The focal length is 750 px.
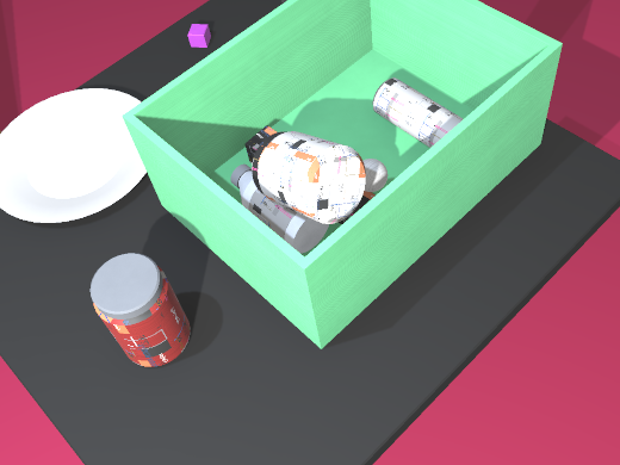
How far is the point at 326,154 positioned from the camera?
764 millimetres

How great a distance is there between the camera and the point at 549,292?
1747 mm

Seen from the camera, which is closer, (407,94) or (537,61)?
(537,61)

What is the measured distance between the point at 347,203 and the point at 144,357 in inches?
10.94

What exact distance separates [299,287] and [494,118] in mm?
285

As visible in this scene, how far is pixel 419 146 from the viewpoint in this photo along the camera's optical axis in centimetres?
98.3

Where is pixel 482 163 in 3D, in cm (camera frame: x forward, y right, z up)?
(86.2, 20.0, 7.9)

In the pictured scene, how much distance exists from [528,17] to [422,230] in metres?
1.674

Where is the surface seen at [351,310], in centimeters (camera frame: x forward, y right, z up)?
(83.3, 4.6, -8.7)

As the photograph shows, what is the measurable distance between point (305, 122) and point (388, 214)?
31.5 cm

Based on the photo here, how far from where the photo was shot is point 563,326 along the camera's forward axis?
1.696 m

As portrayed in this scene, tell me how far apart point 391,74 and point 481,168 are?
10.29 inches

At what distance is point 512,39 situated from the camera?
2.853 ft

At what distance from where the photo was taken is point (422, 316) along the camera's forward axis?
845mm

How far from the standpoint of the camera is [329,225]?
3.037 ft

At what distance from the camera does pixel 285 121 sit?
1035 mm

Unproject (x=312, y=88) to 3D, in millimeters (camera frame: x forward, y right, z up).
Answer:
(1049, 4, 203)

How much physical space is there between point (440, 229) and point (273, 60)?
0.304 m

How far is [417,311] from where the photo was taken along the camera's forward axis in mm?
849
